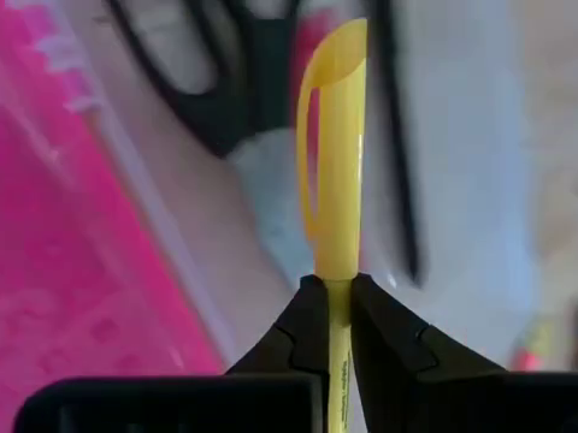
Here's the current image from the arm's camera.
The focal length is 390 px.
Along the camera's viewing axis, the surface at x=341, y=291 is 0.097 m out.
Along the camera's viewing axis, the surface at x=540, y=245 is 0.228 m out.
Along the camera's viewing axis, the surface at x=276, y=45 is 0.129 m out.
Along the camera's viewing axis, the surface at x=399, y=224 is 0.177 m out.
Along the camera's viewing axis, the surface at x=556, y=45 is 0.199 m out.
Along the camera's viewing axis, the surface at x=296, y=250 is 0.152 m out.
